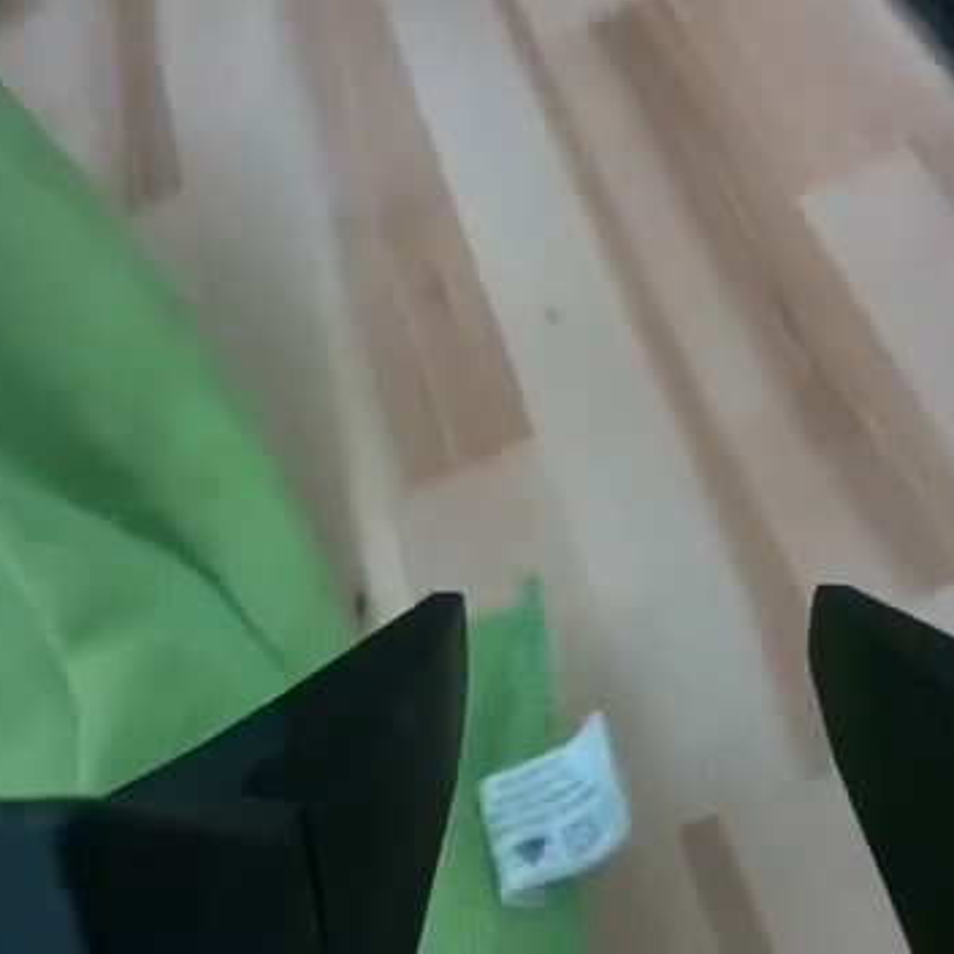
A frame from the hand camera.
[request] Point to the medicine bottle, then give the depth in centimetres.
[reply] Not in frame
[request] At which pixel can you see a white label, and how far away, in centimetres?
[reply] (x=551, y=809), 13.7cm
